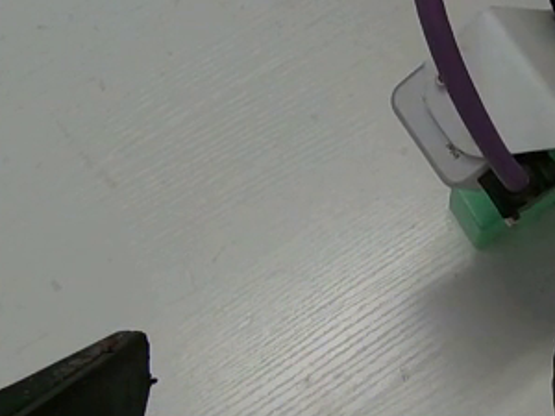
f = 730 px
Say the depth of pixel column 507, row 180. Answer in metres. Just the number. 0.210
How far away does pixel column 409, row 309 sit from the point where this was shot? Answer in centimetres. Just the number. 36.6
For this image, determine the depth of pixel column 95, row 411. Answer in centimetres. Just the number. 12.5
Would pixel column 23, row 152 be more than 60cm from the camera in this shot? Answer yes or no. No
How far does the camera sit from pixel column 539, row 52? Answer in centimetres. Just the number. 22.8
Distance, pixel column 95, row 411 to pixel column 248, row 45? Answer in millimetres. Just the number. 340
